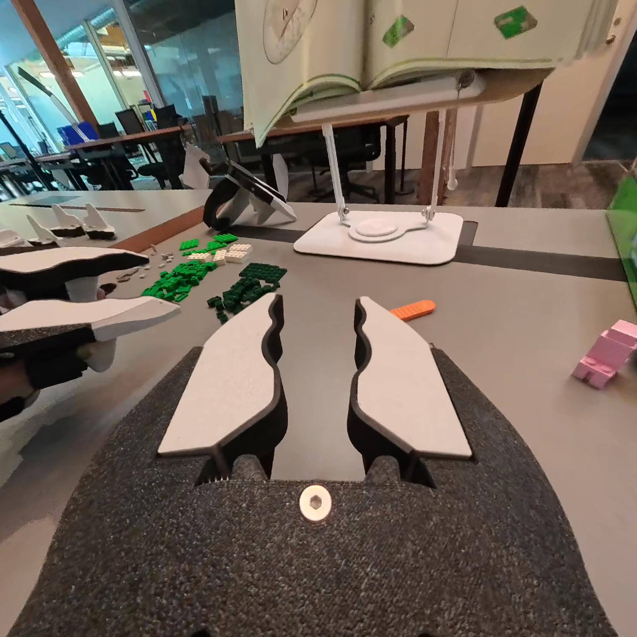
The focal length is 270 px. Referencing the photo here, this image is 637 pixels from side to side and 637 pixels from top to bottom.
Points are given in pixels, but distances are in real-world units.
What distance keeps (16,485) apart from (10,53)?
311.13 inches

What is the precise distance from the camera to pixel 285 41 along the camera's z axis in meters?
0.279

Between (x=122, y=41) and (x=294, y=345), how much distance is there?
700.7cm

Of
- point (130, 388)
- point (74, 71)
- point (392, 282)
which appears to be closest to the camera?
point (130, 388)

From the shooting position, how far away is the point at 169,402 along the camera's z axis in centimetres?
7.3

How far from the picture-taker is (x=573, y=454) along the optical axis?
0.149m

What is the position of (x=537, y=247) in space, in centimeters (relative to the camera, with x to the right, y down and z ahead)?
(26.1, -8.5, 31.9)

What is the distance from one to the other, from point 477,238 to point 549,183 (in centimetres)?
288.8

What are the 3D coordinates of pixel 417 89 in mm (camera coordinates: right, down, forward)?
(97, -223, 260)

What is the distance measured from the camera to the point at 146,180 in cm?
463.9

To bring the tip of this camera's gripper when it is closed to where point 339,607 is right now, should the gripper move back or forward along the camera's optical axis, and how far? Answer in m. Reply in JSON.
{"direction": "back", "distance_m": 0.105}

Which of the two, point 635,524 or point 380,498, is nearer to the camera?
point 380,498

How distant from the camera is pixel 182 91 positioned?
4382mm

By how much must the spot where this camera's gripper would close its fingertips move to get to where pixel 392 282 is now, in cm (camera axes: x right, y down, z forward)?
(8.4, -3.1, 16.1)

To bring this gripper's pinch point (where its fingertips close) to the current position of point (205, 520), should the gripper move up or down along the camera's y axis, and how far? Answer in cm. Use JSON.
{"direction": "down", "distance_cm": 4.5}

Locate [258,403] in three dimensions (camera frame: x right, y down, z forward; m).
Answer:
(-0.016, 0.023, 0.072)

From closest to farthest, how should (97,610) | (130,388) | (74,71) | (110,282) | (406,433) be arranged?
(97,610) → (406,433) → (130,388) → (110,282) → (74,71)

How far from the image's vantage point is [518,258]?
0.306m

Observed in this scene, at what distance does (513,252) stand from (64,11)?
7658 mm

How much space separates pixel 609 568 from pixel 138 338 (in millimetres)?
373

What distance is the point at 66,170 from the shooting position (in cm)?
365.4

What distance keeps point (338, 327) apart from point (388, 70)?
0.803ft

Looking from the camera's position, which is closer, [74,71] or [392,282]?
[392,282]

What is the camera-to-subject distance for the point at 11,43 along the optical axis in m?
4.296

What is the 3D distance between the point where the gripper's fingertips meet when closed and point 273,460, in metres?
0.107

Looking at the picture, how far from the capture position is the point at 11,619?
5.04 inches

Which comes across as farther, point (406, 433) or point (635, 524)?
point (635, 524)
